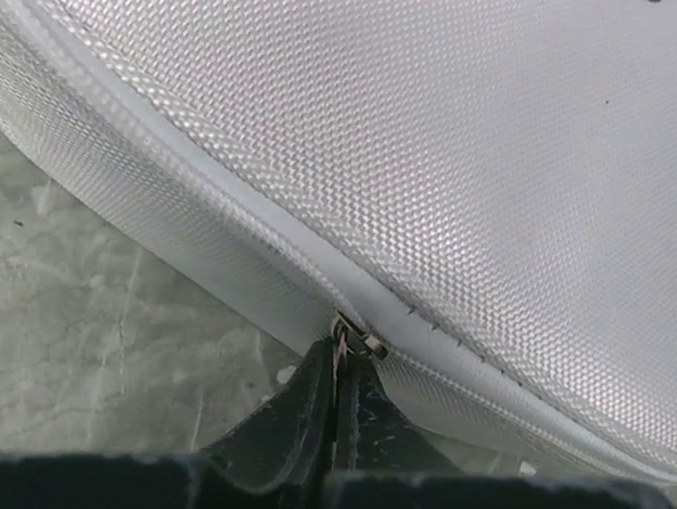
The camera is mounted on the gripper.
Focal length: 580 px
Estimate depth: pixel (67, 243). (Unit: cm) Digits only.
17.3

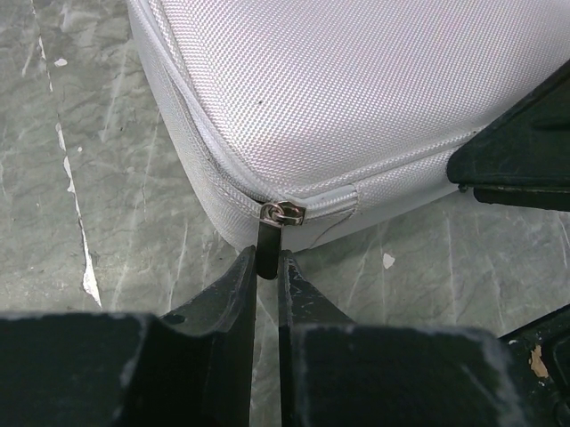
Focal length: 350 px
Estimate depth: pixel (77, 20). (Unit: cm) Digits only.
22.7

